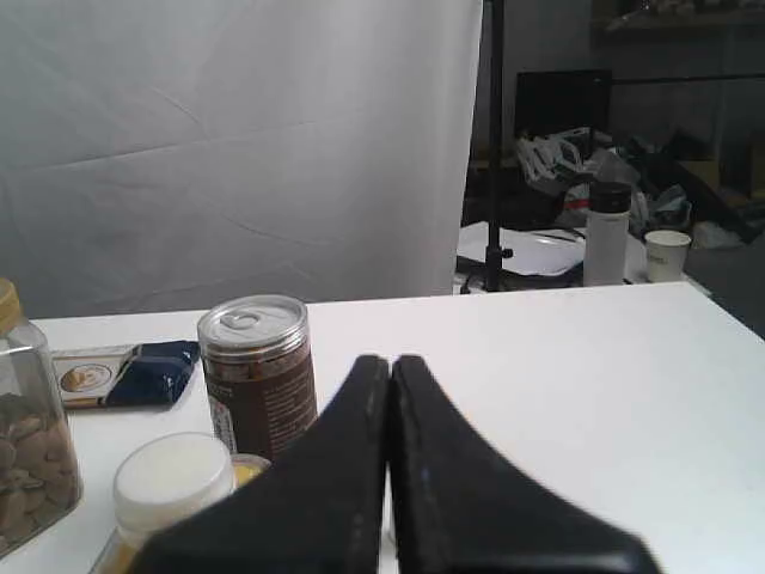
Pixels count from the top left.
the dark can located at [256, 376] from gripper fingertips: 11 in
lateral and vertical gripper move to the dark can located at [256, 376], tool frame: left 3 in, down 5 in
